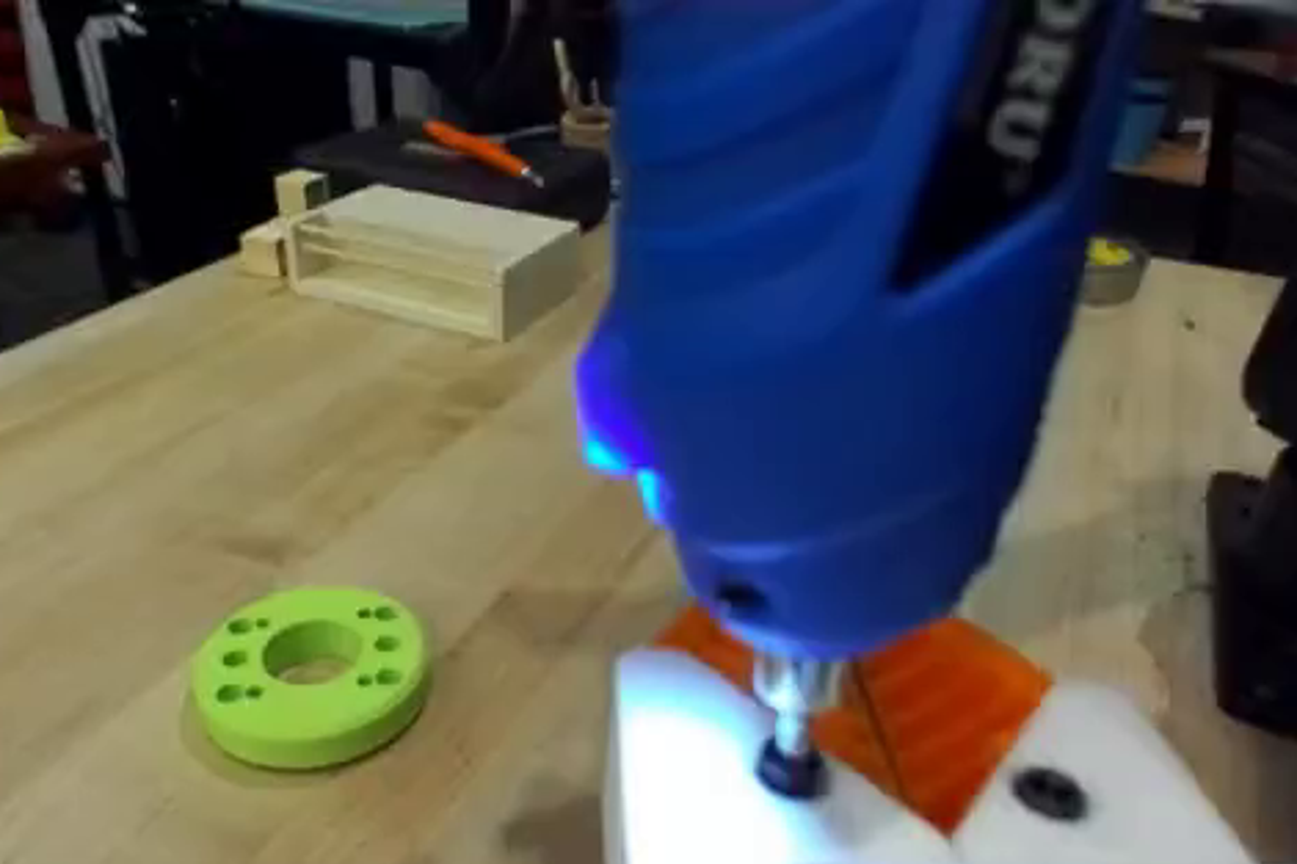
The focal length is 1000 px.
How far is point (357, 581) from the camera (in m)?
0.46
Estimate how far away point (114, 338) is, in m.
0.67
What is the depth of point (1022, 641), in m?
0.44
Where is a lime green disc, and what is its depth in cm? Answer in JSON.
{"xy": [310, 666], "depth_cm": 40.5}
